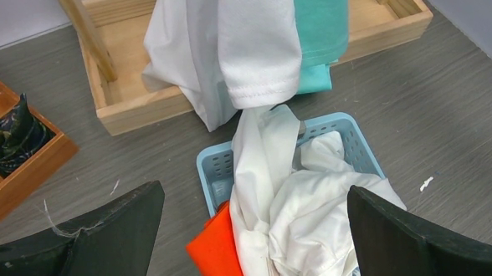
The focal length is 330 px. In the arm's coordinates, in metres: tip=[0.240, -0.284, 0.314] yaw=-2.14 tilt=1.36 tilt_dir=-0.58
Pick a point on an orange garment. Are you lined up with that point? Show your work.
Orange garment: at (227, 273)
Spot straight below the gripper: (246, 260)
Gap right in the picture ≈ -0.018 m
Gap up in the picture ≈ -0.011 m
Picture right, in the arm's axes = (cos(yaw), sin(yaw)) = (cos(-2.14), sin(-2.14)) = (-0.539, -0.842)
Picture up, in the arm's axes = (-sin(yaw), cos(yaw)) = (0.842, -0.539)
Move = gap right × picture right + gap up × picture up = -0.018 × (-0.539, -0.842) + (-0.011) × (0.842, -0.539) = (0.000, 0.021) m
New position = tip + move = (0.240, -0.284) + (0.000, 0.021) = (0.240, -0.263) m
Length of the move = √(0.000² + 0.021²) = 0.021 m
Lined up (within 0.02 m)? 0.021 ≥ 0.02, so no
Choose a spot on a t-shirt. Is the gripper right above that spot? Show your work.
T-shirt: at (322, 227)
Spot straight below the gripper: (246, 260)
Gap right in the picture ≈ 0.070 m
Gap up in the picture ≈ 0.026 m
Picture right, in the arm's axes = (cos(yaw), sin(yaw)) = (cos(-2.14), sin(-2.14)) = (-0.539, -0.842)
Picture up, in the arm's axes = (-sin(yaw), cos(yaw)) = (0.842, -0.539)
Move = gap right × picture right + gap up × picture up = 0.070 × (-0.539, -0.842) + 0.026 × (0.842, -0.539) = (-0.016, -0.073) m
New position = tip + move = (0.240, -0.284) + (-0.016, -0.073) = (0.224, -0.357) m
Length of the move = √((-0.016)² + (-0.073)²) = 0.075 m
Lined up (within 0.02 m)? 0.075 ≥ 0.02, so no
